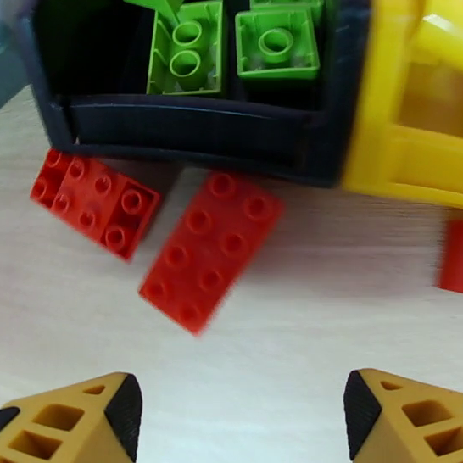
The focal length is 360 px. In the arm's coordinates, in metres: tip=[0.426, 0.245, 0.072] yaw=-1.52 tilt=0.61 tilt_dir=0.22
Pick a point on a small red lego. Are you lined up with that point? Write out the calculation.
Small red lego: pixel (109, 208)
Where the gripper would land if lowered vertically: (259, 342)
Offset right in the image: about -0.061 m
Offset up in the image: about 0.058 m
Image right, in the arm's axes = (cos(yaw), sin(yaw)) = (cos(-1.52), sin(-1.52)) = (0.051, -0.999)
Image up, in the arm's axes = (-sin(yaw), cos(yaw)) = (0.999, 0.051)
Move = offset right * image right + offset up * image up = -0.061 * (0.051, -0.999) + 0.058 * (0.999, 0.051) = (0.055, 0.064) m
Goal = tip + move = (0.426, 0.245) + (0.055, 0.064) = (0.481, 0.309) m
Distance to move = sqrt(0.055^2 + 0.064^2) = 0.084 m
Lined up (within 0.02 m)? 0.084 >= 0.02, so no
